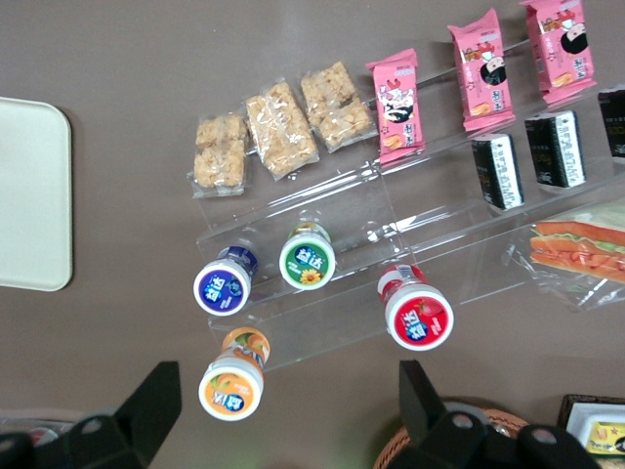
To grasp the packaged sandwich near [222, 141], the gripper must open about 6.3 cm.
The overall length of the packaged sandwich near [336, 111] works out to 10.1 cm.
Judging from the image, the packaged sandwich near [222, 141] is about 10.7 cm long.
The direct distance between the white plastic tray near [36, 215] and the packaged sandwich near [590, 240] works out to 67.3 cm.
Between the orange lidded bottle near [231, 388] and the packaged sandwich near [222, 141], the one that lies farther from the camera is the packaged sandwich.
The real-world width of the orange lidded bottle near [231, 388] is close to 4.9 cm.
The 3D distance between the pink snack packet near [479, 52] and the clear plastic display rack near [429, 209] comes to 20.3 cm.
